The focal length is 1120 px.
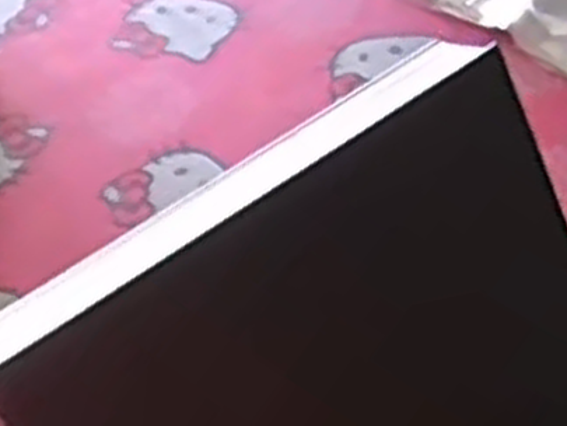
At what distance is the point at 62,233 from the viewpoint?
2.159 feet

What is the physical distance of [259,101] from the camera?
0.72 meters

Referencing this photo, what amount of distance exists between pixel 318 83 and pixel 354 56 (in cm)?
3.3

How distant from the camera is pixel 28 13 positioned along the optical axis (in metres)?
0.80

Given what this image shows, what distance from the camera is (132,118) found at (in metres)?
0.72

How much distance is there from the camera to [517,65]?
71.5 centimetres

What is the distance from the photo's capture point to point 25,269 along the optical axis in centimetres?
64.4

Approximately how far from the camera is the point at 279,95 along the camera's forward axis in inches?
28.46

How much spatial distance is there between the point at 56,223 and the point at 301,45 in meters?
0.21

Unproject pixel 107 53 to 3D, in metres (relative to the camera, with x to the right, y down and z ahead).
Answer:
(-0.119, -0.108, 0.764)

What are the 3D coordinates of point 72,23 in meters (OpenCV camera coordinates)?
(-0.148, -0.134, 0.794)

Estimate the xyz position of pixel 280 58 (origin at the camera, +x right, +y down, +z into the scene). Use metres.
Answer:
(-0.002, -0.105, 0.754)

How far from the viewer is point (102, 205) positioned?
0.67m

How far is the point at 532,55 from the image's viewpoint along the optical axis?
0.71 m

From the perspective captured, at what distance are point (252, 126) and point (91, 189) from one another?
0.11 metres
